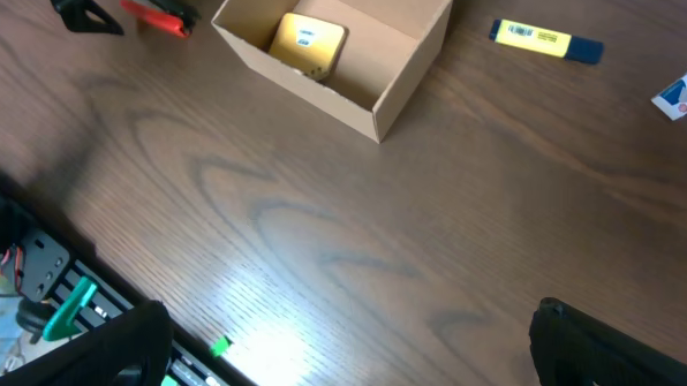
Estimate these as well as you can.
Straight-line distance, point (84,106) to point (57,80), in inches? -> 2.4in
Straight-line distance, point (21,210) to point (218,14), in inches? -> 13.6in
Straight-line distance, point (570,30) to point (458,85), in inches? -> 5.4in
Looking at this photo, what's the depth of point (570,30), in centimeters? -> 41.5cm
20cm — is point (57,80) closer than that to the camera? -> no
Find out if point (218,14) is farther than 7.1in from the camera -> yes
